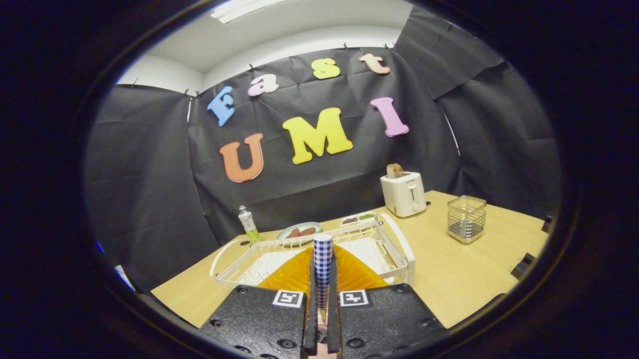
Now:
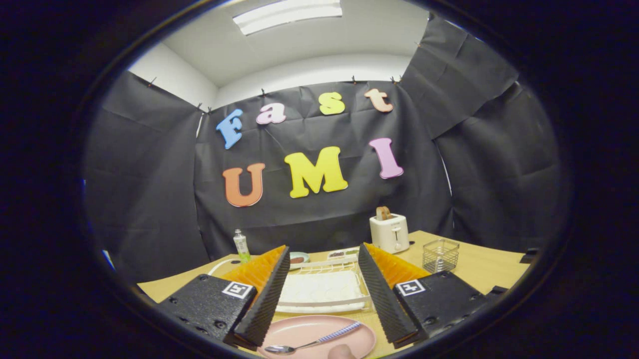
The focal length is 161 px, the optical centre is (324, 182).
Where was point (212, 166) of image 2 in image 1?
[208, 146]
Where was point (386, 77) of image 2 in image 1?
[379, 44]
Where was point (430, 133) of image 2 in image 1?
[431, 94]
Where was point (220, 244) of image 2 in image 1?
[227, 225]
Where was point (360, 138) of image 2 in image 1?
[360, 98]
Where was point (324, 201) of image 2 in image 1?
[329, 164]
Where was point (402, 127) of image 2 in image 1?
[402, 88]
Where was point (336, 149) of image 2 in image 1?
[336, 110]
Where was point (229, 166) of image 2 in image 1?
[226, 142]
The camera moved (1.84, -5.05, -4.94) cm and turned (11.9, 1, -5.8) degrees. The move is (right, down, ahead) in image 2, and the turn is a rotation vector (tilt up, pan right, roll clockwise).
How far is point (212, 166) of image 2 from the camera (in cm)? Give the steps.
Match in image 1: (208, 146)
Lens distortion: too large to triangulate
Depth ≈ 90.4 cm
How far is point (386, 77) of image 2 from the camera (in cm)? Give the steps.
Match in image 1: (379, 44)
Lens distortion: too large to triangulate
Depth ≈ 116.4 cm
